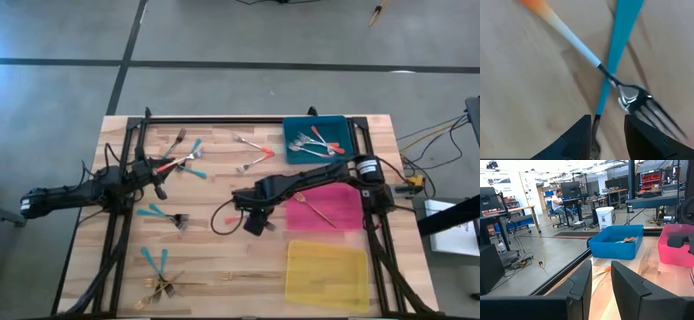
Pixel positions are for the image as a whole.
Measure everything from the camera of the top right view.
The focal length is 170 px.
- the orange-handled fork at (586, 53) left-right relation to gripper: left
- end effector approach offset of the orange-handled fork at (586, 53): 0.03m
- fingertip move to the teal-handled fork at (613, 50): right 0.00m / up 0.04m / forward 0.03m
